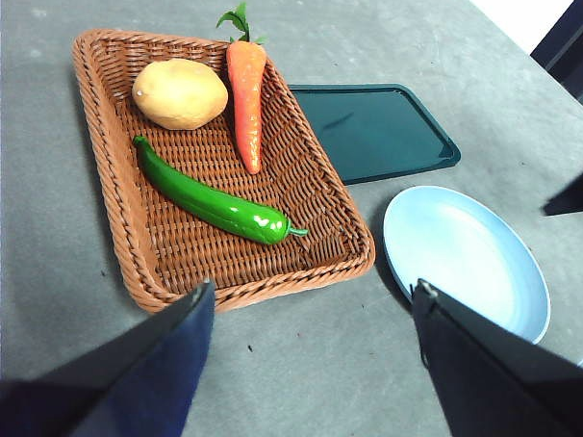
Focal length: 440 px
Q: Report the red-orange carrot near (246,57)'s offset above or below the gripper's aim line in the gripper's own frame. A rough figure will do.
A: 2 inches up.
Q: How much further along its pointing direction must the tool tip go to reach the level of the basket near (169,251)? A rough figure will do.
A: About 8 inches.
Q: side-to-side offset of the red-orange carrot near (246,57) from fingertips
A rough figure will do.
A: 3 inches to the left.
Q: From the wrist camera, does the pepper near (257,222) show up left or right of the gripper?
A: Left.
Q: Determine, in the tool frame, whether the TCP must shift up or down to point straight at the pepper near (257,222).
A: Down.
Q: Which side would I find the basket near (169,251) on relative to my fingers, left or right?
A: Left.
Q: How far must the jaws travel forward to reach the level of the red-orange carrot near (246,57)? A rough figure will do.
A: About 14 inches.
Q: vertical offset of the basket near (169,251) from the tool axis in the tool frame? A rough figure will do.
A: 3 inches down.
